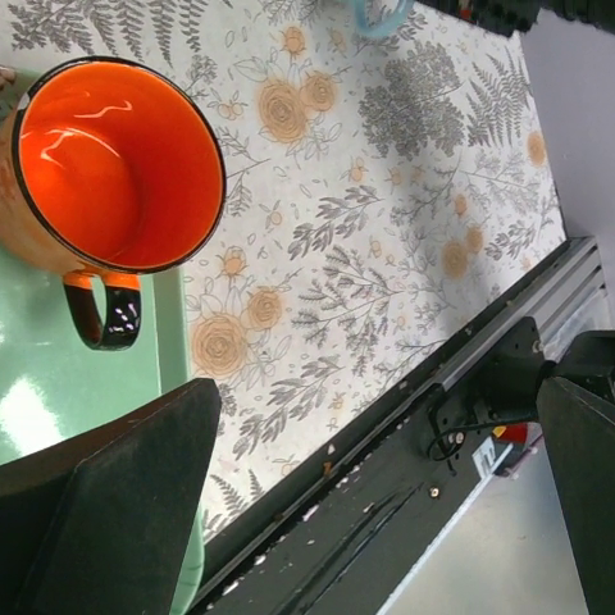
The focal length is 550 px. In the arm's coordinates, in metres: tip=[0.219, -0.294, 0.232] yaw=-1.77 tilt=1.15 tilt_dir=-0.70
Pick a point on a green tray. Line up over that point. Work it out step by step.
Green tray: pixel (30, 390)
Where the gripper would land: (91, 361)
Gap right in the image: about -0.029 m
Gap up in the image: about -0.014 m
Image right, in the arm's axes = (cos(yaw), sin(yaw)) = (cos(-1.77), sin(-1.77)) = (-0.198, -0.980)
Image up, in the arm's axes = (-sin(yaw), cos(yaw)) = (0.980, -0.198)
Move = gap right * image right + gap up * image up = -0.029 * (-0.198, -0.980) + (-0.014) * (0.980, -0.198) = (-0.008, 0.031) m
Goal = tip + move = (0.219, -0.294) + (-0.008, 0.031) = (0.211, -0.263) m
Distance to move = sqrt((-0.008)^2 + 0.031^2) = 0.032 m
Already lined up (within 0.02 m)? 0.032 >= 0.02, so no
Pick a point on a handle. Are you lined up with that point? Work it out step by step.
Handle: pixel (109, 333)
Where the gripper would land: (91, 361)
Gap right in the image: about -0.018 m, after correcting for the viewing angle (in raw pixels, the point is right of the landing spot)
Gap up in the image: about 0.014 m
Image right, in the arm's axes = (cos(yaw), sin(yaw)) = (cos(-1.77), sin(-1.77)) = (-0.198, -0.980)
Image up, in the arm's axes = (-sin(yaw), cos(yaw)) = (0.980, -0.198)
Move = gap right * image right + gap up * image up = -0.018 * (-0.198, -0.980) + 0.014 * (0.980, -0.198) = (0.017, 0.015) m
Goal = tip + move = (0.219, -0.294) + (0.017, 0.015) = (0.236, -0.279) m
Distance to move = sqrt(0.017^2 + 0.015^2) = 0.023 m
Lined up (within 0.02 m)? 0.023 >= 0.02, so no
